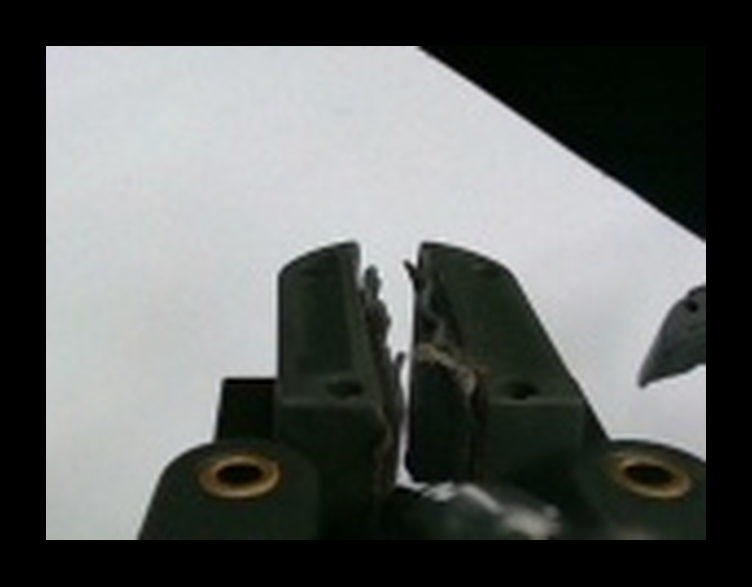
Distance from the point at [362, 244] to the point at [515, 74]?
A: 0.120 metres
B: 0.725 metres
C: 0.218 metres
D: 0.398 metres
B: 0.725 metres
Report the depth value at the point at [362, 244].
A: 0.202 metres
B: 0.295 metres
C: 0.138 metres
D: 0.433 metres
D: 0.433 metres
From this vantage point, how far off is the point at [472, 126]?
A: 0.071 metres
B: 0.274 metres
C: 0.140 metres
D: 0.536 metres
D: 0.536 metres
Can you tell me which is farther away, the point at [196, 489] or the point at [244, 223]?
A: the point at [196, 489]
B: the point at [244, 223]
B: the point at [244, 223]
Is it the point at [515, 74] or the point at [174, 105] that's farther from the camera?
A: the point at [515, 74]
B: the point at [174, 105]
A: the point at [515, 74]
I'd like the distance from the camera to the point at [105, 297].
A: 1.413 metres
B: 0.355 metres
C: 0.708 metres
B: 0.355 metres
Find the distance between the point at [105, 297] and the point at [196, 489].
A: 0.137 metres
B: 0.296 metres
B: 0.296 metres
